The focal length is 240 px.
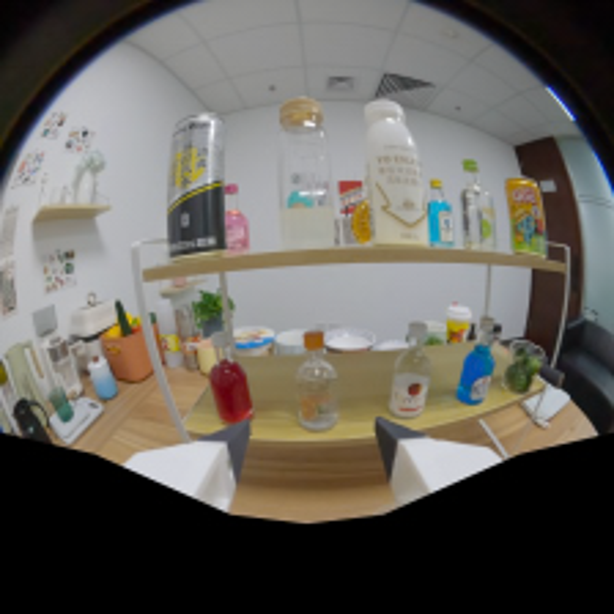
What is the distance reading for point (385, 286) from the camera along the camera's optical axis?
201.1 centimetres

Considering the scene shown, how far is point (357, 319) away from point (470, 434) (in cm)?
178.3

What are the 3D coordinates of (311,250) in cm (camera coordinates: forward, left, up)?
(16.0, -0.3, 3.9)

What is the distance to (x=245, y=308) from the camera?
2.118 metres

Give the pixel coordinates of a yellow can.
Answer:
(524, 217)

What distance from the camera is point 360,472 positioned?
30.4 cm

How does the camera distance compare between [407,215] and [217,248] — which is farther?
[217,248]

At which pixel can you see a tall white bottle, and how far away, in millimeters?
[396,171], 159 millimeters

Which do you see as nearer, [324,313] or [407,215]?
[407,215]

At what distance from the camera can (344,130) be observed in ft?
5.492

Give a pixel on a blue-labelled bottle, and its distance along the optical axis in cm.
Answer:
[439,212], 25.9 cm

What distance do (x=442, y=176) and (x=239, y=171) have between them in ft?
6.126

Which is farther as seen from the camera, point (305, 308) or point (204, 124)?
point (305, 308)

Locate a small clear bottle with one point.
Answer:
[316,398]

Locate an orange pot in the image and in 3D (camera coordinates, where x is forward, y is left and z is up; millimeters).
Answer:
(127, 354), at (533, 515, -133)

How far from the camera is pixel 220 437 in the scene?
9.8 centimetres

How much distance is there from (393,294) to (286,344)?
164.8 cm

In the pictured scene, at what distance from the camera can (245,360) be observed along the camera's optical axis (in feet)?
1.256

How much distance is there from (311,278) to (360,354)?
168.1 centimetres

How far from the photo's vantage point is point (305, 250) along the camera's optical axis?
160 millimetres

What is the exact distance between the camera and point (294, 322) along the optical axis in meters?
2.132

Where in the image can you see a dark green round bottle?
(522, 368)

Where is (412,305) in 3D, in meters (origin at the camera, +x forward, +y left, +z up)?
(2.041, -0.960, 0.027)
